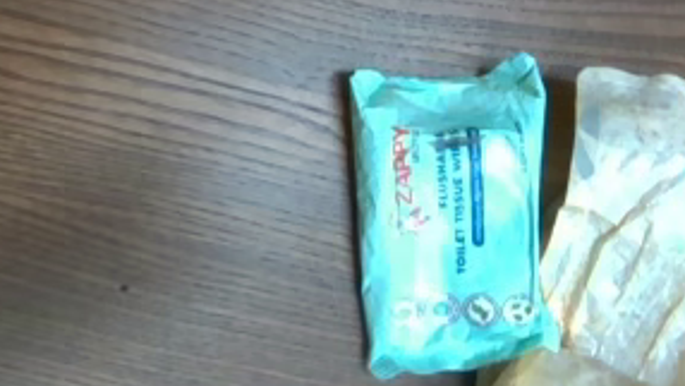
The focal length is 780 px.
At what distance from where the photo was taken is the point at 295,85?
1.061 feet

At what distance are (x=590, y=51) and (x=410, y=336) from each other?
0.15 meters

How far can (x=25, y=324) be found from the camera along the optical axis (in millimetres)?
304

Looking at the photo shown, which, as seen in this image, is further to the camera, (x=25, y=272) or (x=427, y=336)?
(x=427, y=336)

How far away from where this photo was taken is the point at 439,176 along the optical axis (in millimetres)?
315

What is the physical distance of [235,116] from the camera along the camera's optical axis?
31.8cm

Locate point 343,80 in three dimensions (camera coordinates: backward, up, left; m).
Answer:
(-0.329, 0.047, 0.001)

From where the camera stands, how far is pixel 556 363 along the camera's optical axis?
1.104ft

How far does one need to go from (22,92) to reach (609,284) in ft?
0.82

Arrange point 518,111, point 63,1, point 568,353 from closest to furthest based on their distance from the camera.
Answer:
1. point 63,1
2. point 518,111
3. point 568,353

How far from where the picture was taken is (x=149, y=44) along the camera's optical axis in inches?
12.04

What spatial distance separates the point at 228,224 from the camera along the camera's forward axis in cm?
32.2

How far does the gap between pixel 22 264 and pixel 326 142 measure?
0.444 feet

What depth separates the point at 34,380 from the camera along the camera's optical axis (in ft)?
1.01

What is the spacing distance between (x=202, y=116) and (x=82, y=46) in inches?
2.19

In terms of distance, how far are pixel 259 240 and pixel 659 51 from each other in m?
0.20

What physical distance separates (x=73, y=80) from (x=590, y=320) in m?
0.23

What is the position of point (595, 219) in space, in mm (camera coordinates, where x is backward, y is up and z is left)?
(-326, -10, -98)

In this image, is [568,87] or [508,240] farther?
[568,87]

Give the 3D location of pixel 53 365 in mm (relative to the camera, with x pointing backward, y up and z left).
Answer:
(-309, -72, 120)

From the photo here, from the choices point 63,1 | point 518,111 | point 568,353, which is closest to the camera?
point 63,1

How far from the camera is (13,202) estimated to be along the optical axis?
11.73 inches
